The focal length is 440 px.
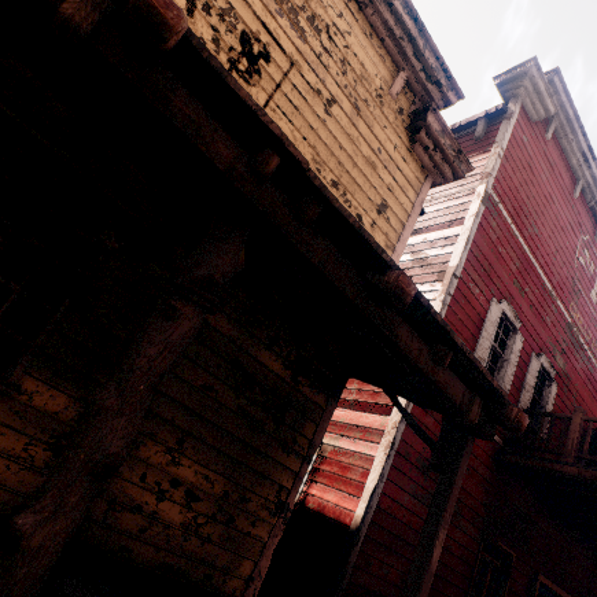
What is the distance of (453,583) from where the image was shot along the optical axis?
7.28 m

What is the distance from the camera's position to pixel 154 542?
4000mm

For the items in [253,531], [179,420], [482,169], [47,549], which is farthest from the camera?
[482,169]

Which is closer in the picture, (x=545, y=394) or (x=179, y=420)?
(x=179, y=420)

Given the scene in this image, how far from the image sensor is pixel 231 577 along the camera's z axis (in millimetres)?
4505

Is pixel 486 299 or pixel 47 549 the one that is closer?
pixel 47 549

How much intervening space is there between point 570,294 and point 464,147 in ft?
15.0

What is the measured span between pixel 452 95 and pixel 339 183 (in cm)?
286

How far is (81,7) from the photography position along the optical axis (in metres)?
2.02

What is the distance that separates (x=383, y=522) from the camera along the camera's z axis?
627 centimetres

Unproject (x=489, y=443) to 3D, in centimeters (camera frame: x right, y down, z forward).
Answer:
(363, 280, 833)

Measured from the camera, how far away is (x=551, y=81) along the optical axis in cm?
1051

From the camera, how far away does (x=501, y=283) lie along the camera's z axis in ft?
29.6

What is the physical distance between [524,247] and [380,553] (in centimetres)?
696

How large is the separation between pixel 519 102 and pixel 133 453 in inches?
404

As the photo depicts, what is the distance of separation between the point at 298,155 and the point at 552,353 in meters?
9.96

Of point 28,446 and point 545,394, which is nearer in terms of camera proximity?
point 28,446

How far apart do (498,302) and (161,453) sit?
724 centimetres

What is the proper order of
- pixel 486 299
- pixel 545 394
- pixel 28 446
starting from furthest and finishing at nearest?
1. pixel 545 394
2. pixel 486 299
3. pixel 28 446

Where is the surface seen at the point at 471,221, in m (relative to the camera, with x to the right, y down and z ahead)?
(3.18, -1.38, 8.41)

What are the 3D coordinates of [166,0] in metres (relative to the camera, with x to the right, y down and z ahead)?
(-0.57, -1.28, 1.99)

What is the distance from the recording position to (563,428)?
806 centimetres

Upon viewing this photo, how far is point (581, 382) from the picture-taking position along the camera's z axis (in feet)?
37.4
